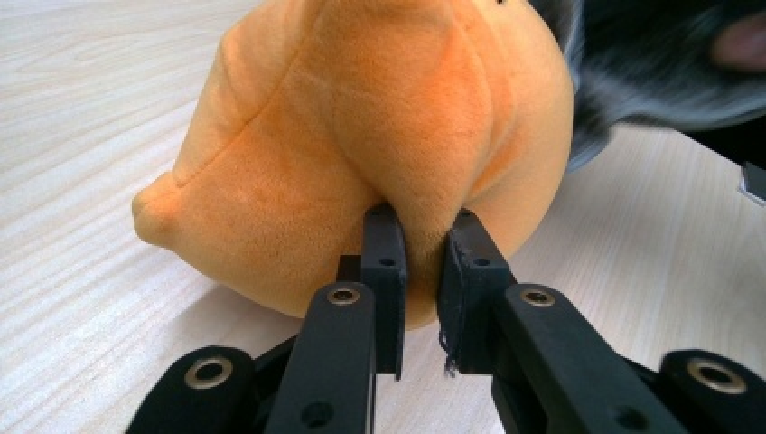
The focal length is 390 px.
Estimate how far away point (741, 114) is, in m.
0.160
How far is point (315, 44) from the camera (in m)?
0.087
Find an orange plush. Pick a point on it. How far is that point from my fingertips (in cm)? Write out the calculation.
Where the fingertips would meet: pixel (416, 243), depth ≈ 11.4 cm
Orange plush: pixel (392, 102), depth ≈ 8.4 cm
Ahead = object depth − fingertip depth = 8.4 − 11.4 = -3.0 cm
Right of the fingertips ≈ -0.7 cm
Down from the fingertips ≈ -3.2 cm
Straight-line distance = √(ahead² + right² + down²) = √((-3.0)² + (-0.7)² + (-3.2)²) = 4.4 cm
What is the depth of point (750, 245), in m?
0.257
